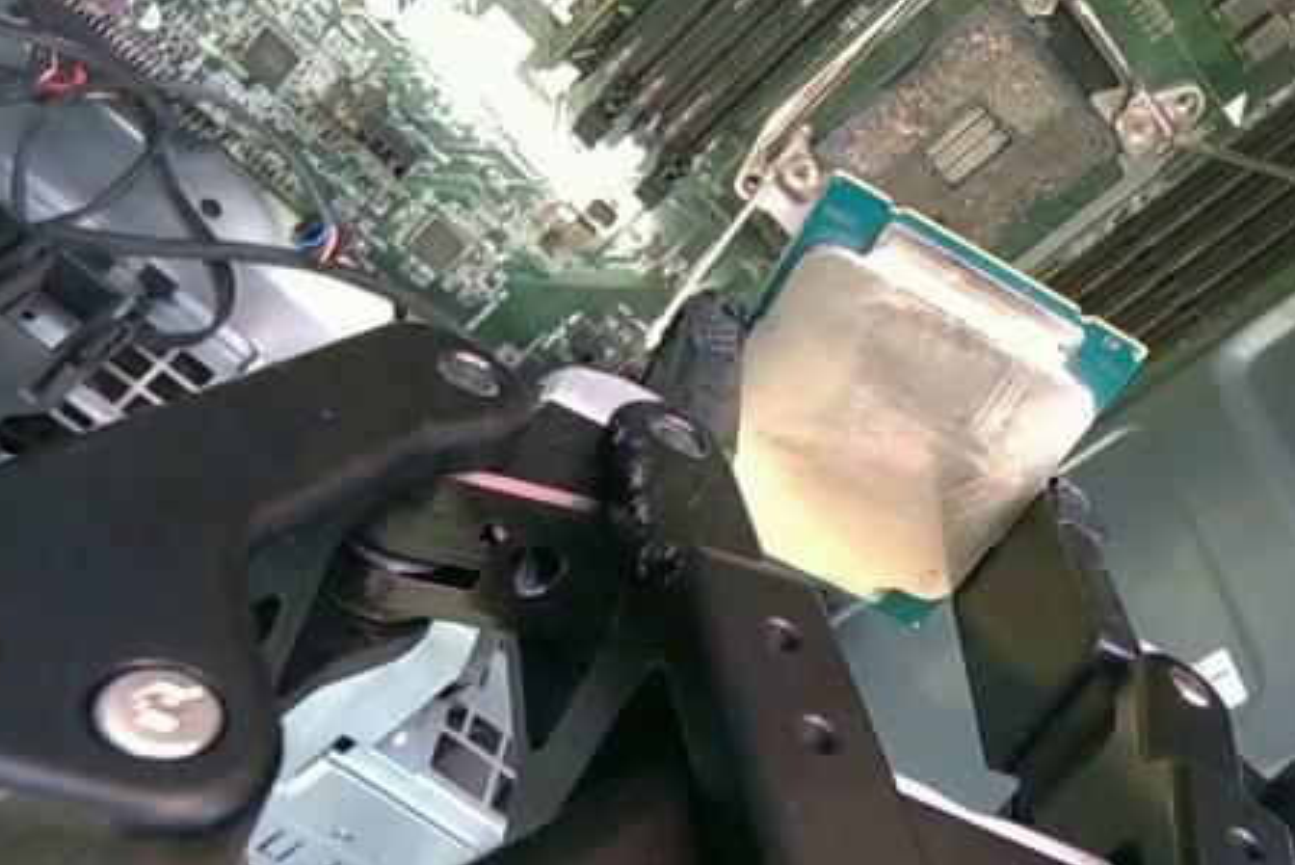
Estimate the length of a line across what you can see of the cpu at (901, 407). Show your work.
Real size: about 4.3 cm
Opposite edges: (761, 301), (1028, 504)
Size in pixels = sqrt((1028 - 761)^2 + (504 - 301)^2) = 335 px
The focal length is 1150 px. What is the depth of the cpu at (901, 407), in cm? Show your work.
Distance from the camera = focal length * real size / size in pixels = 1150 * 4.3 / 335 = 14.8 cm
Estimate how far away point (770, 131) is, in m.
0.29
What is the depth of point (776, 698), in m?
0.08
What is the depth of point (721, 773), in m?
0.07
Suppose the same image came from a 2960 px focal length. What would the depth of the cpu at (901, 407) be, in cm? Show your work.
Distance from the camera = focal length * real size / size in pixels = 2960 * 4.3 / 335 = 38.0 cm
